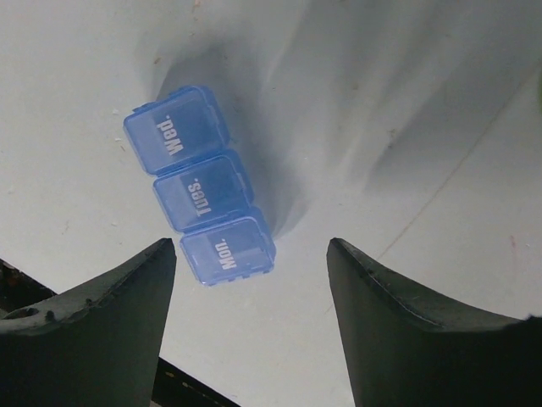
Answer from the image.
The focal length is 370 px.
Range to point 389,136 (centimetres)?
15.7 centimetres
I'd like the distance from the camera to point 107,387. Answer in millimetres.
79 millimetres
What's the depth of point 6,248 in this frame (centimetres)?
21.6 centimetres
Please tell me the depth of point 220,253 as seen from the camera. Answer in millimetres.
162 millimetres
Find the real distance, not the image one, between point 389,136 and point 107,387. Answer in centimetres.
13.6 centimetres
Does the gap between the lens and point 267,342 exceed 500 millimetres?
No
